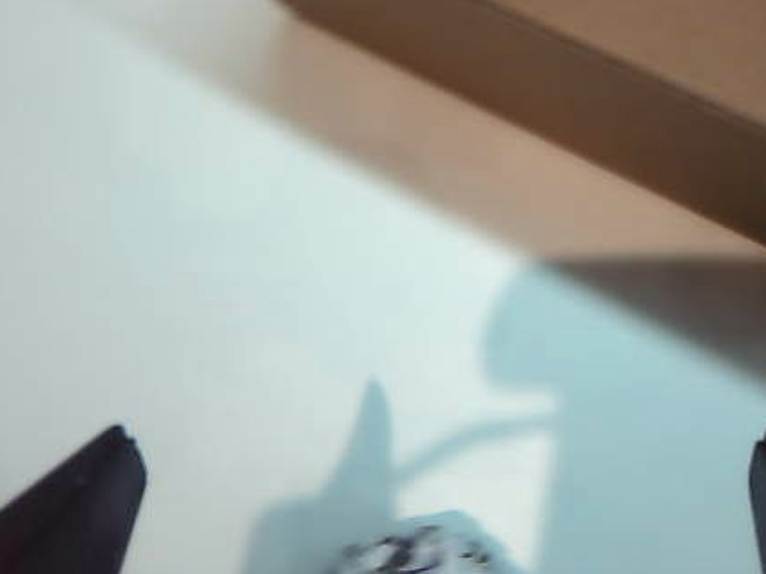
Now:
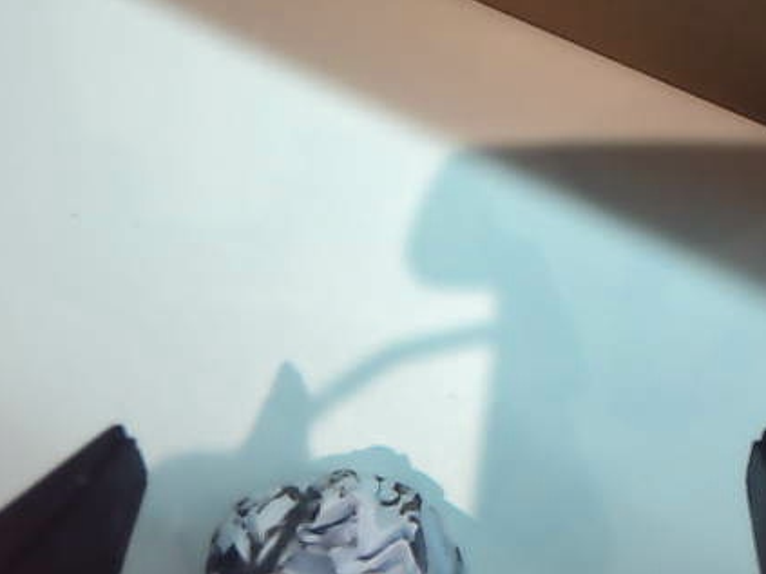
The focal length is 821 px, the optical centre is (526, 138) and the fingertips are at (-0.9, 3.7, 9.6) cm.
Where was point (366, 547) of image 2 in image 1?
out of view
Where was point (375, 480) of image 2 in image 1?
[455, 537]
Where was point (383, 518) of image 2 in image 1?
[462, 566]
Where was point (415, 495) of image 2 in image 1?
[487, 550]
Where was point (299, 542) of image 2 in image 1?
out of view
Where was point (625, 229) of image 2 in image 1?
[665, 334]
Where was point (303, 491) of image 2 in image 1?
[400, 541]
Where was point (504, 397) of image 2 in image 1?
[564, 476]
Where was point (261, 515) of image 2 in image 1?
[365, 558]
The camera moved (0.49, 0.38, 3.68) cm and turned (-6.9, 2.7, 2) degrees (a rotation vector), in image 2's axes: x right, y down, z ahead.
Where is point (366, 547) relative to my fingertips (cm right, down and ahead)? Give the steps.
Match in image 1: out of view, so can't triangulate
Depth by eye ~ 12.2 cm
Right of the camera = (x - centre x) * depth / focal length = (366 - 526) * 12.2 / 821 = -2.4 cm
Down from the camera = (y - centre y) * depth / focal length = (547 - 138) * 12.2 / 821 = 6.1 cm
Offset = (right, down, depth) - fingertips = (-2.4, 6.1, 12.2) - (-0.9, 3.7, 9.6) = (-1.5, 2.4, 2.6) cm
Would closing now pinch that exact spot? no
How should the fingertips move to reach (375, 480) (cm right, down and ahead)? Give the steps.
Match in image 1: (455, 537)
Lens distortion: small
Corrected for the turn = (455, 537) rotated by (6.9, -2.7, -2) degrees = (432, 425)
Parallax in x = 432 - 375 = 57 px
Pixels from centre = 432 - 526 = -94 px
Depth = (focal length * move right - pixels from centre * move ahead) / parallax = (821 * 0.49 - (-94) * 3.68) / 57 = (402.29 - (-345.92)) / 57 = 748.21 / 57 = 13.1 cm
Right of the camera = (x - centre x) * depth / focal length = (375 - 526) * 13.1 / 821 = -2.4 cm
Down from the camera = (y - centre y) * depth / focal length = (480 - 138) * 13.1 / 821 = 5.5 cm
Offset = (right, down, depth) - fingertips = (-2.4, 5.5, 13.1) - (-0.9, 3.7, 9.6) = (-1.5, 1.8, 3.5) cm
Would closing now pinch that exact spot? no
